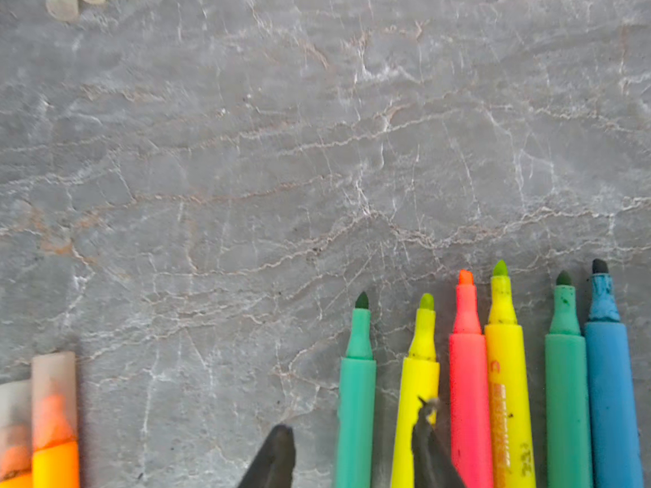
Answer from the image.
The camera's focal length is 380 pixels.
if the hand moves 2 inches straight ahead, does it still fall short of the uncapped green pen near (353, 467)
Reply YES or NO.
NO

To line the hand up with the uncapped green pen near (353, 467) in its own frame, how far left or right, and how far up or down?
right: 0.1 inches; down: 2.1 inches

